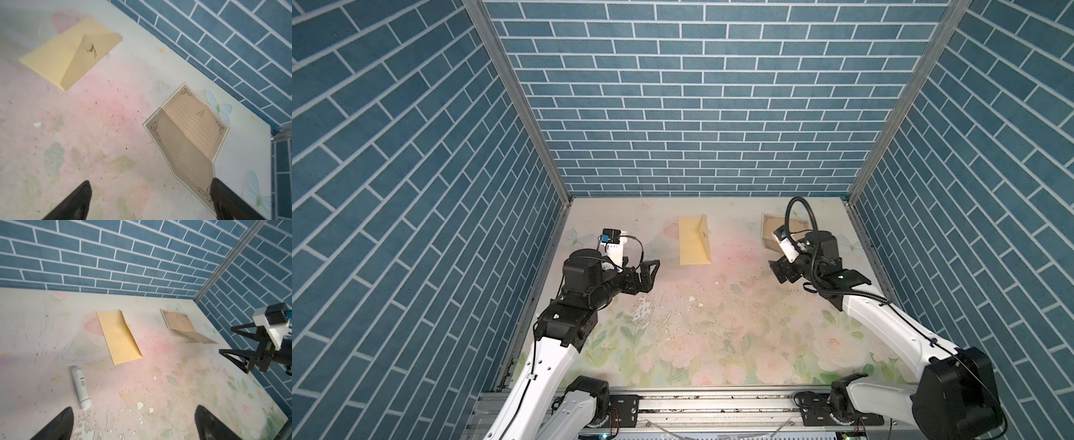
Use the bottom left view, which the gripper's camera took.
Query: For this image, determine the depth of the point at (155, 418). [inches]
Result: 13.0
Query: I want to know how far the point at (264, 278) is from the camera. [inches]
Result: 26.2
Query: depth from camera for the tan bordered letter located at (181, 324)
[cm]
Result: 66.5
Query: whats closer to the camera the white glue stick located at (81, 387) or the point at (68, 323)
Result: white glue stick located at (81, 387)
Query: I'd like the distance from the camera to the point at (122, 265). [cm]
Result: 53.9
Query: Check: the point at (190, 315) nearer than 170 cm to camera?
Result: Yep
